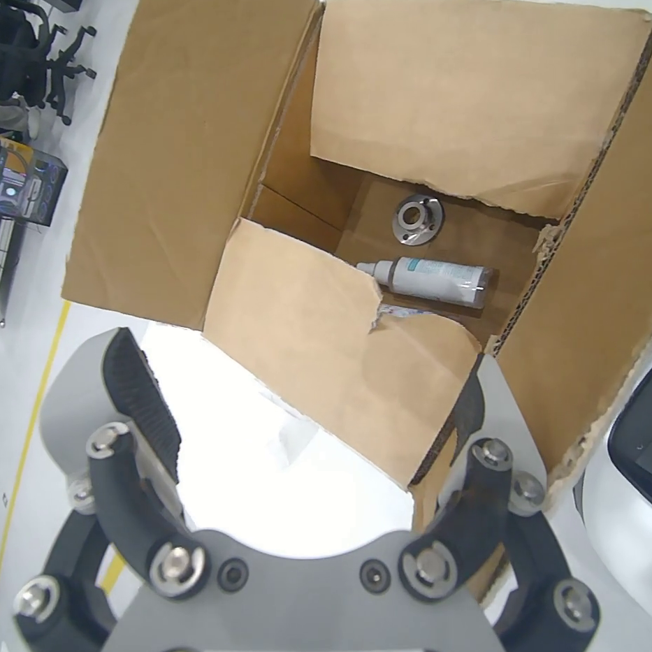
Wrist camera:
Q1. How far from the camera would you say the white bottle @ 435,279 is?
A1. 0.322 m

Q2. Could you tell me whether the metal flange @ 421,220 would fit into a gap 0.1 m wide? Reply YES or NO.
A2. YES

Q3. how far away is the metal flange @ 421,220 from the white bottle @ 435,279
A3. 0.068 m

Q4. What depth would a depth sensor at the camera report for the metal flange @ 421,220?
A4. 0.341 m

